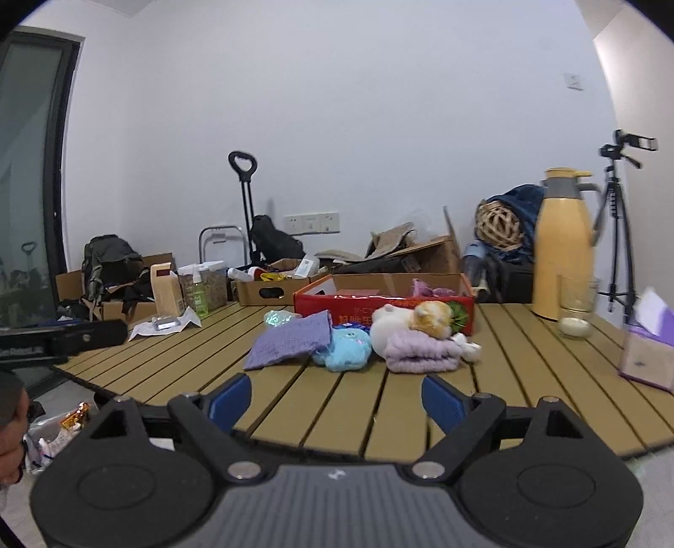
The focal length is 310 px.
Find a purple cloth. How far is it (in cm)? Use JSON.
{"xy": [291, 339], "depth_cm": 45.2}
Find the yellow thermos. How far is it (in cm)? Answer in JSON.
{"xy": [563, 261], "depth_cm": 49.2}
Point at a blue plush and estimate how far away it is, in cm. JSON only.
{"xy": [348, 342], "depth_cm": 43.9}
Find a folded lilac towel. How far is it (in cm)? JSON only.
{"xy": [421, 356], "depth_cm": 39.9}
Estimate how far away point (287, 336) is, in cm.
46.0
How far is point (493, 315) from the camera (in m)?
0.602
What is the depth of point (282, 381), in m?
0.401
